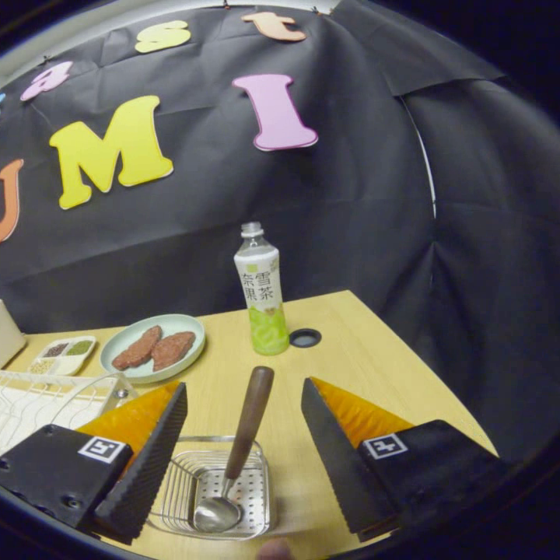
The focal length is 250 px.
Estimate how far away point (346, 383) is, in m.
0.270
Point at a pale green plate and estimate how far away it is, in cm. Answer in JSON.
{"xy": [187, 327], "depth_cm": 47.6}
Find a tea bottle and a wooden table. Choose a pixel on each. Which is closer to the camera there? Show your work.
Tea bottle: pixel (262, 295), depth ≈ 33.9 cm
Wooden table: pixel (362, 365), depth ≈ 29.5 cm
Compare the depths: 29.5 < 33.9
Closer: wooden table
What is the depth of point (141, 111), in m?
0.463
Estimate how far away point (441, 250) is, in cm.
58.5
